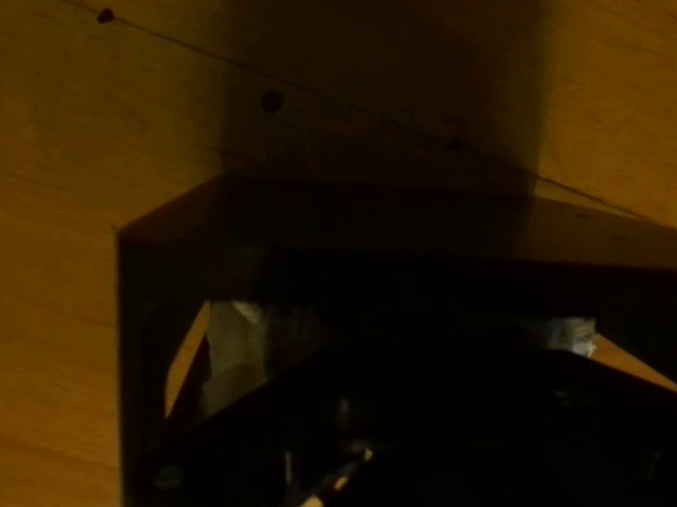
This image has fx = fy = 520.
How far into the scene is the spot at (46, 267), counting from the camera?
21.6 cm

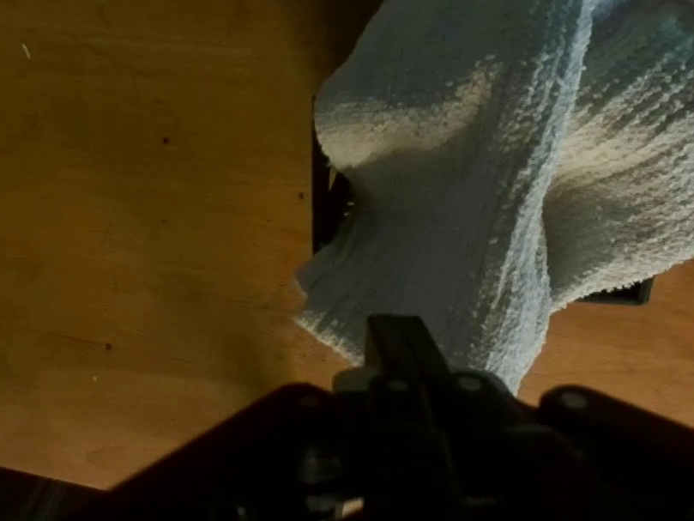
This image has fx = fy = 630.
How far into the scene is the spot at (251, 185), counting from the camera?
40.1 cm

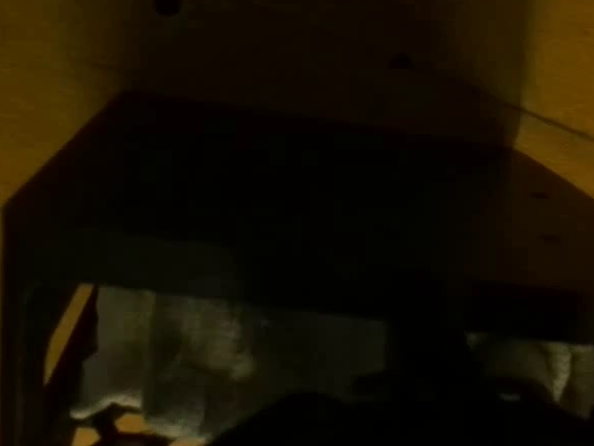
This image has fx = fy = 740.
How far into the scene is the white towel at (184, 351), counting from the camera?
17.9 cm

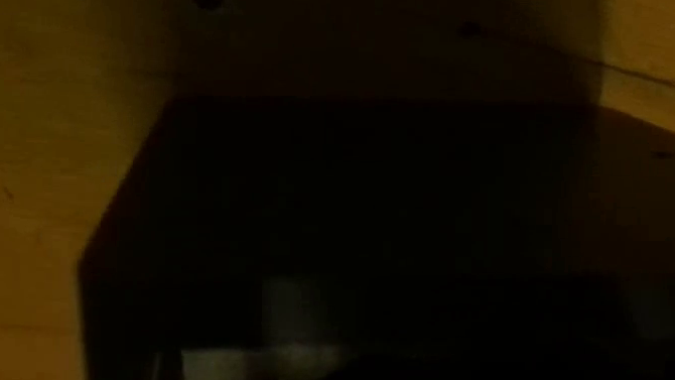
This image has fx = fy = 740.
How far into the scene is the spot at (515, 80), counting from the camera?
22.9 cm

